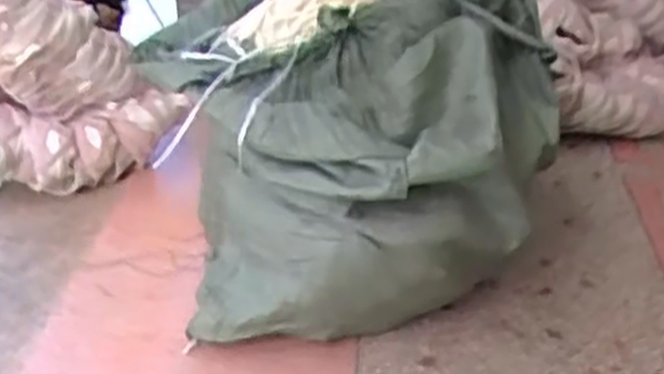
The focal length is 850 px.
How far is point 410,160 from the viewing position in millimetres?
1164

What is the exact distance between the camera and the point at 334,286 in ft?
4.13

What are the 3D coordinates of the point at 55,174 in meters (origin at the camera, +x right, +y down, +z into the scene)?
(-0.557, -0.023, 1.729)

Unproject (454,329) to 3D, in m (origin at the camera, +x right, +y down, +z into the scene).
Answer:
(0.203, 0.236, 1.389)

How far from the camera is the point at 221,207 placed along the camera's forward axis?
139.5 centimetres

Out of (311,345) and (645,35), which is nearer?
(311,345)

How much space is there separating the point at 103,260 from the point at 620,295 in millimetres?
941

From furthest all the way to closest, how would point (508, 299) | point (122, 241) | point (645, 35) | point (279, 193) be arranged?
point (645, 35)
point (122, 241)
point (508, 299)
point (279, 193)

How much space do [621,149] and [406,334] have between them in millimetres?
873

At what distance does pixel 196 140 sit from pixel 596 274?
29.87 inches

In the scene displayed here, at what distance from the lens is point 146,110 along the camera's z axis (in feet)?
5.79

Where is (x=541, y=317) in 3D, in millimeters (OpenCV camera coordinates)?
(357, 221, 1423)

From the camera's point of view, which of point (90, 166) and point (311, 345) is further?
point (90, 166)

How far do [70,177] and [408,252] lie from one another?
0.83m

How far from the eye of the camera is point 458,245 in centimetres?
126.2

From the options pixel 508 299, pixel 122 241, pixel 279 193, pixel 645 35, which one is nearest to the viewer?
pixel 279 193

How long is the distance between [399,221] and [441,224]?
2.46 inches

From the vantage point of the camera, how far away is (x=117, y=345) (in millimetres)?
1352

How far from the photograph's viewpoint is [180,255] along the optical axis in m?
1.53

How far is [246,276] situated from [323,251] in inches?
5.70

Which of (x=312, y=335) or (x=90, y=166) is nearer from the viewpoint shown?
(x=312, y=335)

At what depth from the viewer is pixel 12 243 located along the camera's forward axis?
63.76 inches

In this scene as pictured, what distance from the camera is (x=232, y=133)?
1305 millimetres
